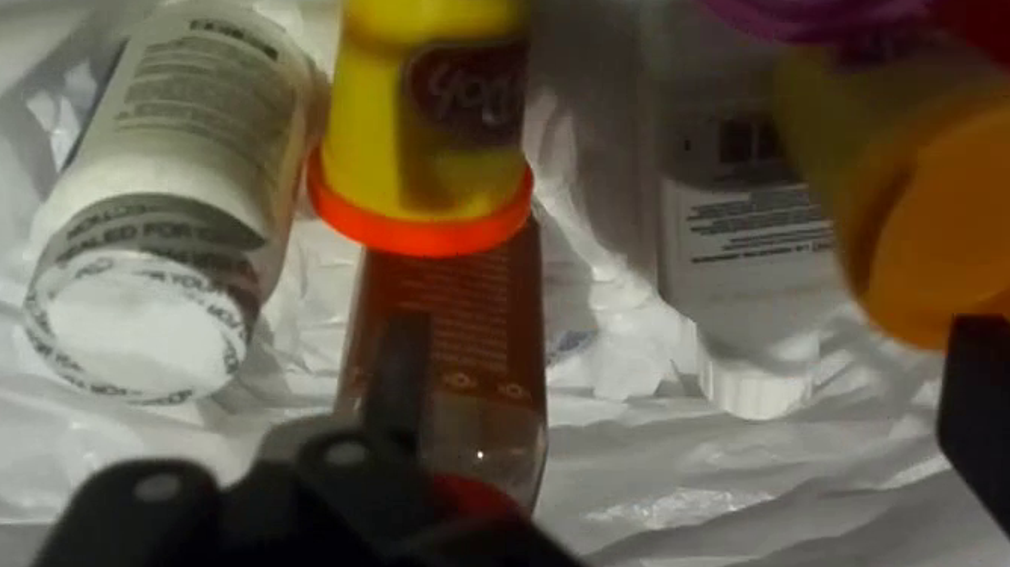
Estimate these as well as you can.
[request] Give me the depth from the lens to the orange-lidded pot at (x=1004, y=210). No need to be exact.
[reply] 7 in
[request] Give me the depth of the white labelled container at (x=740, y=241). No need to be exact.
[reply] 10 in
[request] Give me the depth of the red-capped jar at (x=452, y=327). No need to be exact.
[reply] 9 in
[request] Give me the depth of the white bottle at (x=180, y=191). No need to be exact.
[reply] 8 in
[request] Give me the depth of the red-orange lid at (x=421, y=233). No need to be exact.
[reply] 9 in
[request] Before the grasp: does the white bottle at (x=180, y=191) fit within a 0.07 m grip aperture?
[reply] Yes
